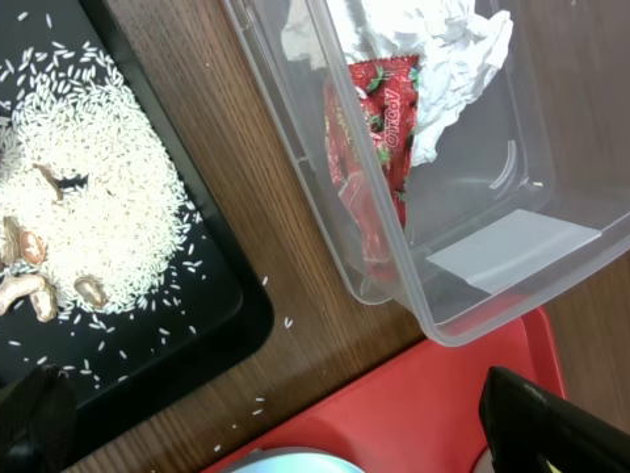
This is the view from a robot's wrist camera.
(1) Along the viewing direction, how far away is the point at (242, 301)? Answer in a sentence.
Solution: The z-distance from the camera to the point at (242, 301) is 28.1 cm.
(2) Who's farther from the camera here, the point at (204, 239) or the point at (316, 38)? Answer in a sentence.
Solution: Of the point at (204, 239) and the point at (316, 38), the one with the larger depth is the point at (204, 239).
(3) farther from camera: the point at (454, 389) or the point at (148, 126)? Answer in a sentence.
Solution: Between the point at (148, 126) and the point at (454, 389), the one that lies farther from the camera is the point at (454, 389).
(4) Camera distance of the point at (255, 44)? Answer in a sentence.
Solution: The point at (255, 44) has a depth from the camera of 25.5 cm.
(5) Give an estimate of the distance between the point at (204, 239) and the point at (255, 44). Answer in a sentence.
Solution: A straight line from the point at (204, 239) to the point at (255, 44) would be 12.3 cm long.
(6) What is the depth value of the point at (445, 58)? Answer in a sentence.
Solution: In this image, the depth of the point at (445, 58) is roughly 25.9 cm.
(7) Estimate the distance that separates the point at (148, 126) and the point at (316, 38). Answer in a sentence.
Solution: A string stretched from the point at (148, 126) to the point at (316, 38) would measure 11.4 cm.
